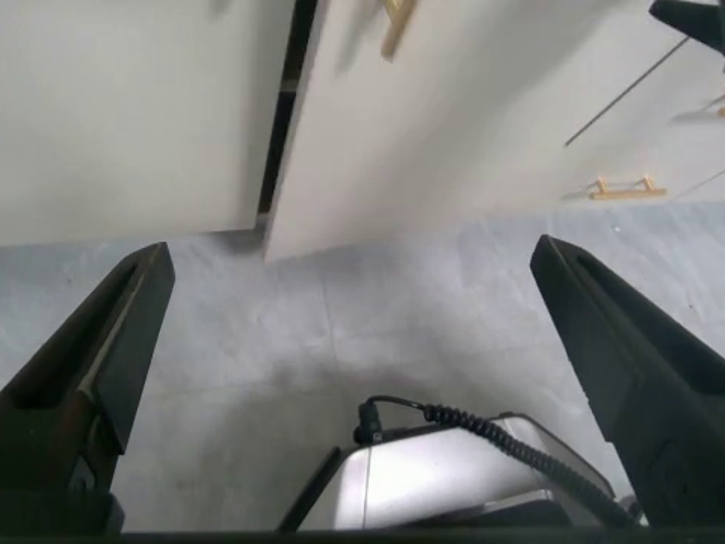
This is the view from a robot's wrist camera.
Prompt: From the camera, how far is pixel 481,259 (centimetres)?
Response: Roughly 96.1 cm.

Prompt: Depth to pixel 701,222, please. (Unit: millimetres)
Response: Its depth is about 1156 mm.

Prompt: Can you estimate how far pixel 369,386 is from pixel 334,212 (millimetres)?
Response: 294 mm or so.

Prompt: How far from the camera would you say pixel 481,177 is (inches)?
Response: Maybe 29.5 in.

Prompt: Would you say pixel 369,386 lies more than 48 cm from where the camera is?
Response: yes

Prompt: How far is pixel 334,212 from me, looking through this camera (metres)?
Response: Looks like 0.734 m.

